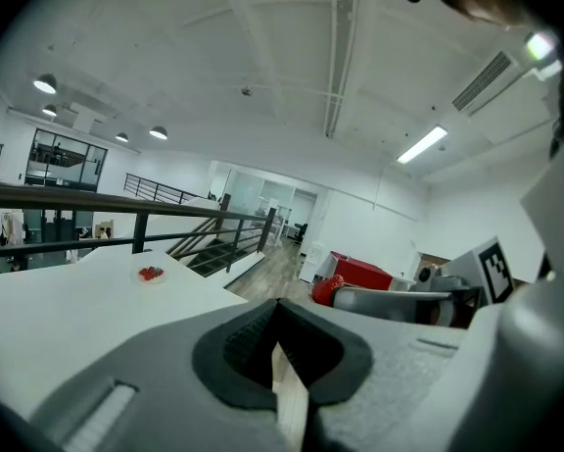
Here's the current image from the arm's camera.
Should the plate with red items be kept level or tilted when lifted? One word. Level
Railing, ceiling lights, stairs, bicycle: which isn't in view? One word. Bicycle
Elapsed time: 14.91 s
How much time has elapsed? 14.91 s
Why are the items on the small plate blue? The items on the plate are red, not blue.
Estimate the distance that separates the point at column 177, row 144 and the plate near column 150, row 272. I need it in m. Leave out the unit. 5.62
